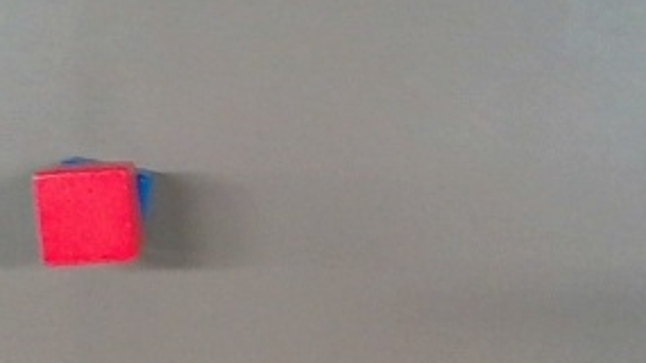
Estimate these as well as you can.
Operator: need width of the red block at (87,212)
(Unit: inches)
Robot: Approx. 2.1 inches
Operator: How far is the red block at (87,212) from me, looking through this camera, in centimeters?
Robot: Approx. 46.1 centimeters
